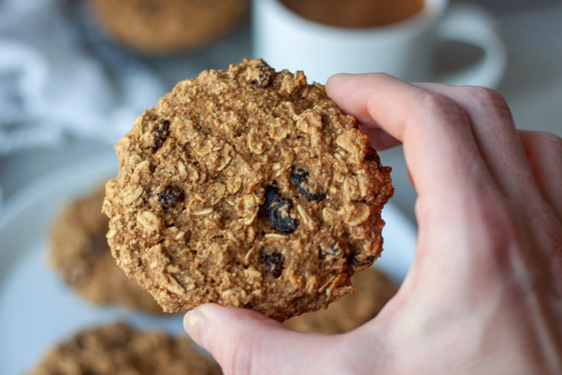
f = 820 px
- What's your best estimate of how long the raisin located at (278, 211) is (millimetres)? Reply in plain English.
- Lengthwise, the raisin located at (278, 211) comes in at around 16 mm.
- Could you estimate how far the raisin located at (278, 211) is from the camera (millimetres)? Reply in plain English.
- Looking through the camera, the raisin located at (278, 211) is about 257 mm away.
